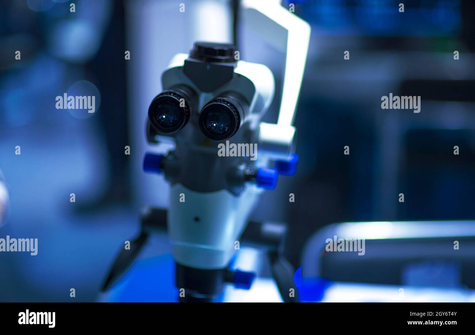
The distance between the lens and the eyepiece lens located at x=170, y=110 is 82.0 cm.
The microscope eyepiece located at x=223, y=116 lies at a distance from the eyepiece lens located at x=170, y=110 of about 6.0 cm.
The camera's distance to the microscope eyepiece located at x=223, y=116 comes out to 81.1 cm.
